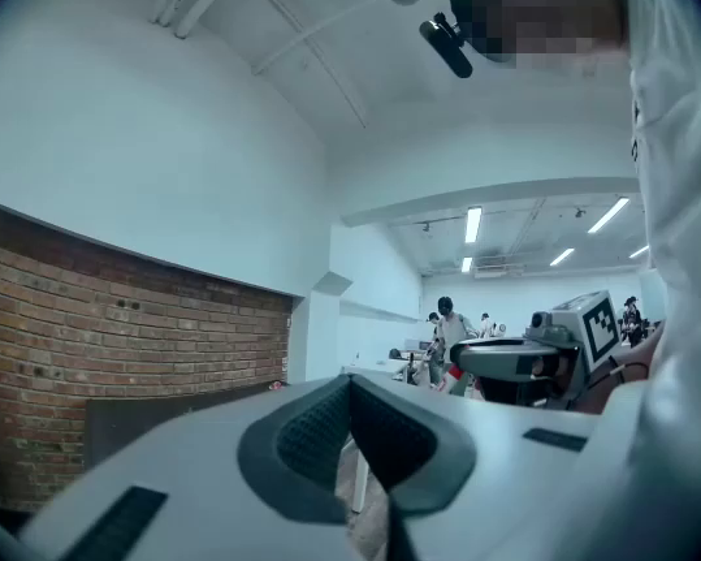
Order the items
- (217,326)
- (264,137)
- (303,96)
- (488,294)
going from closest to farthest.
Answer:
(217,326) → (264,137) → (303,96) → (488,294)

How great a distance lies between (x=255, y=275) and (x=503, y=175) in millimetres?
1803

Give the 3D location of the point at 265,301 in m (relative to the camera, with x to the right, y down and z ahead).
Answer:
(-0.605, 0.151, 1.335)

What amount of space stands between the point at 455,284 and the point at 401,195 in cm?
497.3

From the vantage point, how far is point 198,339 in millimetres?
895

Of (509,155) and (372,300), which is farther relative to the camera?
(372,300)

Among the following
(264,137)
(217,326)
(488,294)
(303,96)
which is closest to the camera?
(217,326)

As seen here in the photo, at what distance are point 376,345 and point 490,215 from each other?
10.159ft

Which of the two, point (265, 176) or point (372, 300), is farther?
point (372, 300)

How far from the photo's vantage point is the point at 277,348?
54.51 inches

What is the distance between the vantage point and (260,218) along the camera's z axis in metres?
1.18

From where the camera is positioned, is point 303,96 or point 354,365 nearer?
point 303,96

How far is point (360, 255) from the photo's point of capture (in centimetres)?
246.2

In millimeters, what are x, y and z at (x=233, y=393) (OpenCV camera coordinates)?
(-680, 667, 954)

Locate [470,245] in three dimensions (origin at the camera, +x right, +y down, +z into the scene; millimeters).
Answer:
(2893, -842, 4308)

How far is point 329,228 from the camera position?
153.3 centimetres

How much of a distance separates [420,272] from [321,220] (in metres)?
4.73

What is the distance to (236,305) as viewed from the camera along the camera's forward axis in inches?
44.45

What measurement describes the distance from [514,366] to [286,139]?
1.91 metres

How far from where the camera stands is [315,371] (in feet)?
4.76

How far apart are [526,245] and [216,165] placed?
5.97 meters

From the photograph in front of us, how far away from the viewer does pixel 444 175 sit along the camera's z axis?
1291mm

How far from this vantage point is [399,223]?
133.54 inches
